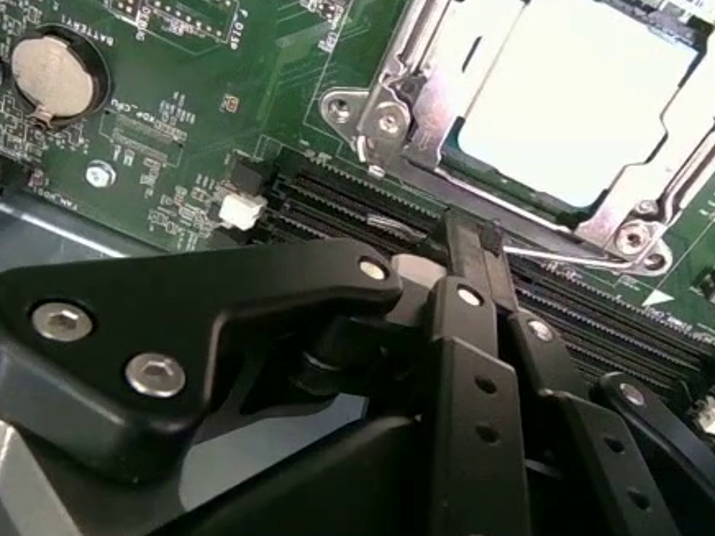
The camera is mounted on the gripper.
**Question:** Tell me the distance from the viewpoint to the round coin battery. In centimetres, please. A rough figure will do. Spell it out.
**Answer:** Sixteen centimetres.

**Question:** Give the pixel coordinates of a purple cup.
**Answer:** Can't see any purple cup.

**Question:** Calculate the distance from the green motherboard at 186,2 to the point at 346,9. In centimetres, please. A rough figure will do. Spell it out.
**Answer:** Four centimetres.

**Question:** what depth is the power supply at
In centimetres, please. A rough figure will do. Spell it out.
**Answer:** Power supply not found.

